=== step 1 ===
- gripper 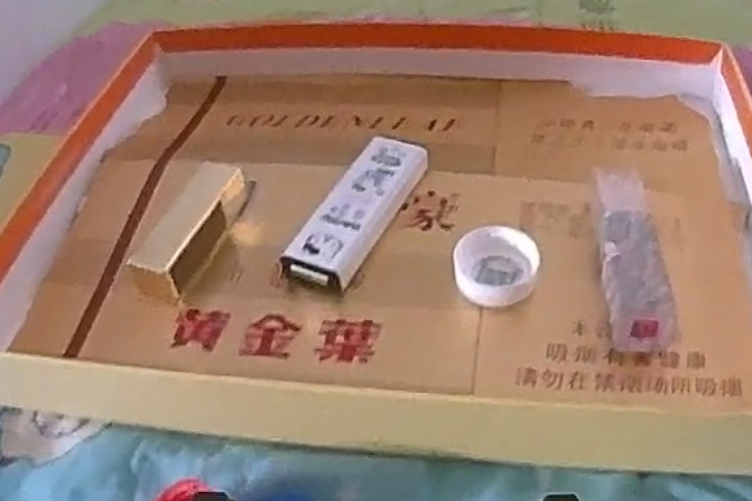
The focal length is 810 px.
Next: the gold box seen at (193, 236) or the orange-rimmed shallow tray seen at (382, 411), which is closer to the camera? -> The orange-rimmed shallow tray.
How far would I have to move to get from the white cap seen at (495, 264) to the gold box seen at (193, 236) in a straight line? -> 11.4 cm.
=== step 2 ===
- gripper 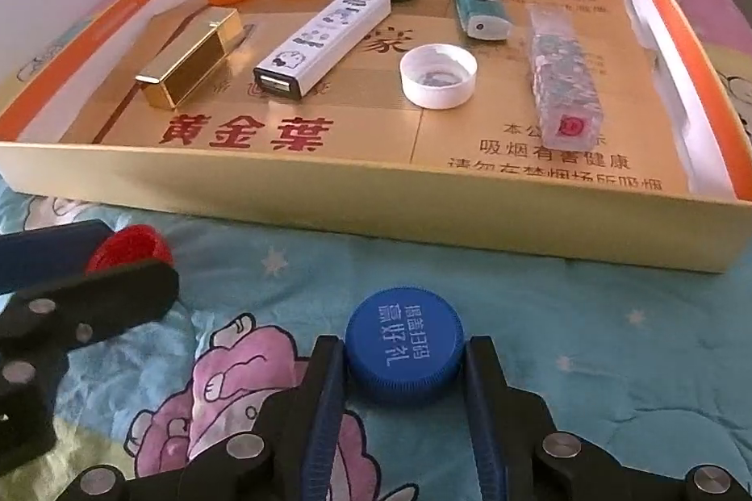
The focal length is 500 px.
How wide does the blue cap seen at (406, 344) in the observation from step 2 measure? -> 2.8 cm.
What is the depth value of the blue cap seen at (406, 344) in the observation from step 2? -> 11.7 cm.
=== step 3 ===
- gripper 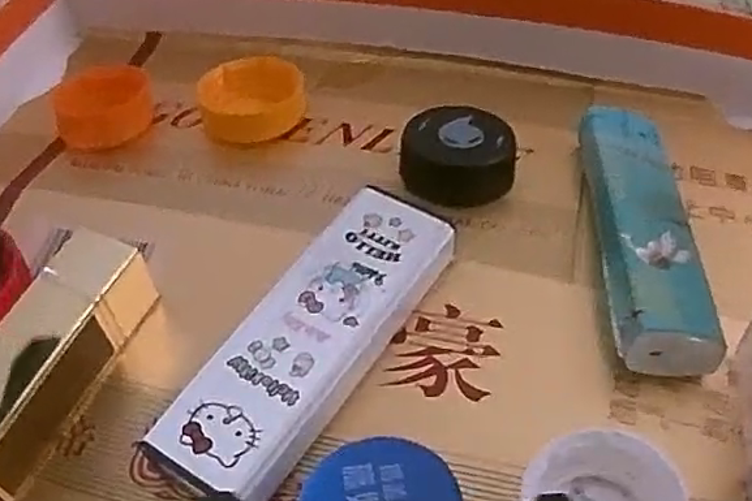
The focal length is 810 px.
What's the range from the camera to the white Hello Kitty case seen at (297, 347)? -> 15.6 cm.
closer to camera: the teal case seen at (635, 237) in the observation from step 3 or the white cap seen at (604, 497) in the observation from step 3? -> The white cap.
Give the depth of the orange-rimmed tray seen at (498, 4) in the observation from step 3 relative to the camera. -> 22.3 cm.
